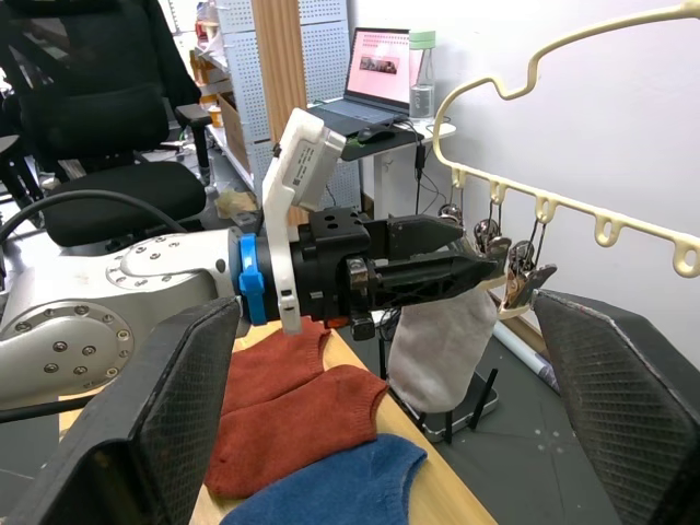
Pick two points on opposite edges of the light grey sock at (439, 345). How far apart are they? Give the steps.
Real span: about 7.3 cm
Opposite edges: (396, 329), (479, 360)
Span in pixels = sqrt((479 - 396)^2 + (360 - 329)^2) = 89 px
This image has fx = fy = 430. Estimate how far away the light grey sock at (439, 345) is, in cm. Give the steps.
Depth = focal length * real span / span in pixels = 430 * 7.3 / 89 = 35.3 cm
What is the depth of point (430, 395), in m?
0.373
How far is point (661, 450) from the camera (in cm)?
6.3
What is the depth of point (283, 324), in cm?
23.7
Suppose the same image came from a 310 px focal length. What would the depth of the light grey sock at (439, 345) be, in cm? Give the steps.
Depth = focal length * real span / span in pixels = 310 * 7.3 / 89 = 25.4 cm
